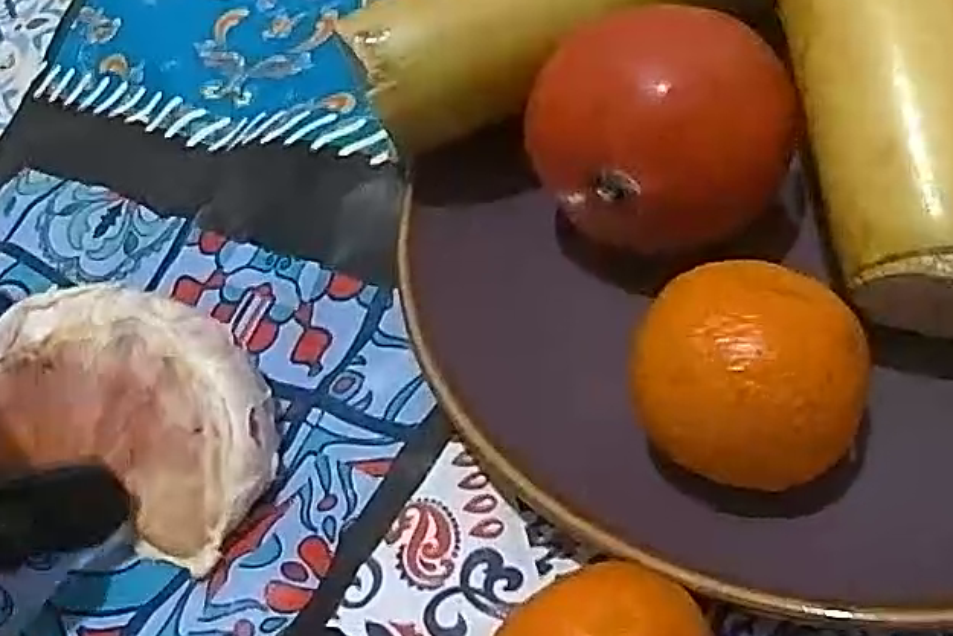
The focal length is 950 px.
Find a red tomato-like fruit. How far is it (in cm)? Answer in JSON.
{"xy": [665, 128], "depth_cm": 15.7}
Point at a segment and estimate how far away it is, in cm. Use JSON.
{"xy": [109, 411], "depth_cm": 17.6}
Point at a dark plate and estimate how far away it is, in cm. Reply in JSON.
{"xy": [947, 510], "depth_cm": 14.4}
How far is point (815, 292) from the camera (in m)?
0.143
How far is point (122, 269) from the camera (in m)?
0.219
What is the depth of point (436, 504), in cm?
16.7
